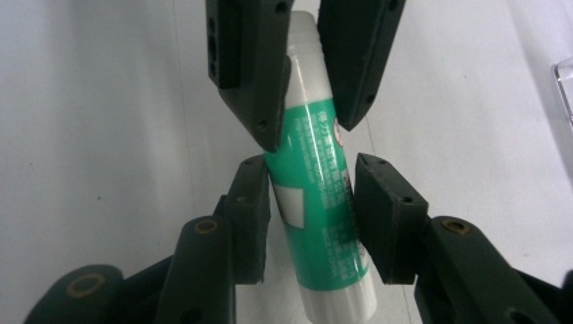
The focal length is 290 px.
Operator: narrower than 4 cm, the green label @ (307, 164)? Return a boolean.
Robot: True
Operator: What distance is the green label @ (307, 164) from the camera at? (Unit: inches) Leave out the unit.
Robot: 3.0
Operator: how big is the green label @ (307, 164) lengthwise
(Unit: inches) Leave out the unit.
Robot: 1.9
